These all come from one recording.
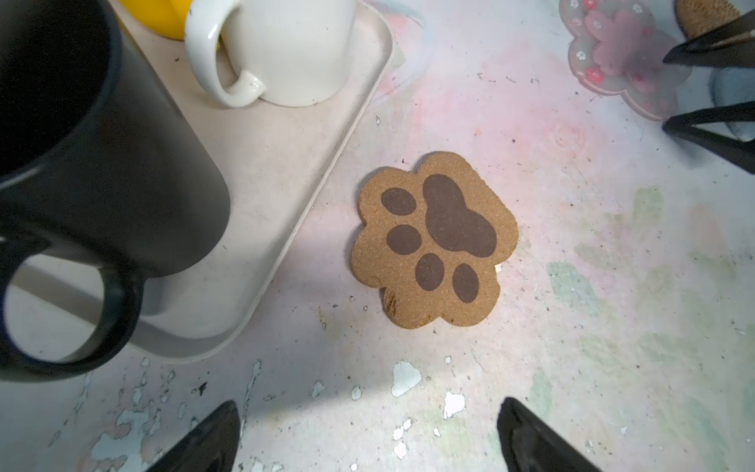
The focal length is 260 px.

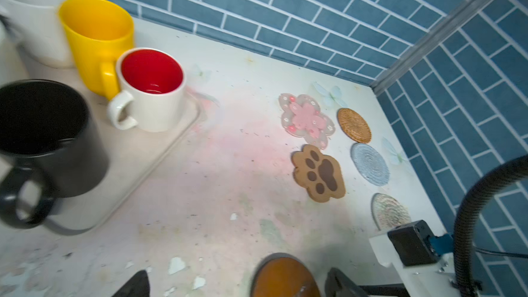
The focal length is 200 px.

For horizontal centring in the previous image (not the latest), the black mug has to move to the right.
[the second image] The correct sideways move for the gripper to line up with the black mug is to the left.
